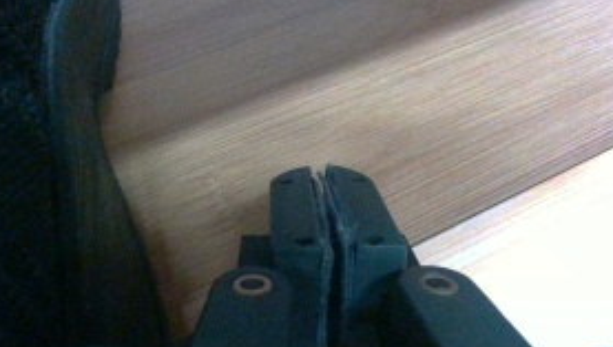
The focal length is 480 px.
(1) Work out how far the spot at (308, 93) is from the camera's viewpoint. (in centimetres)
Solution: 14.3 cm
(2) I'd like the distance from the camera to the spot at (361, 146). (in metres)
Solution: 0.133 m
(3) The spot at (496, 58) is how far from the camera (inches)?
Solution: 5.9 in
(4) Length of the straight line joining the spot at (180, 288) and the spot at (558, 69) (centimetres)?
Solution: 12.5 cm
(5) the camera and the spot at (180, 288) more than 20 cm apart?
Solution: no
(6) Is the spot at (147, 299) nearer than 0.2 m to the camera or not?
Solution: yes
